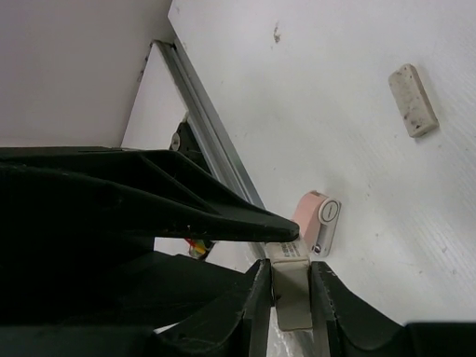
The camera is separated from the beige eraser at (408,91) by 27.5 centimeters.
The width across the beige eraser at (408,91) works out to 2.2 centimeters.
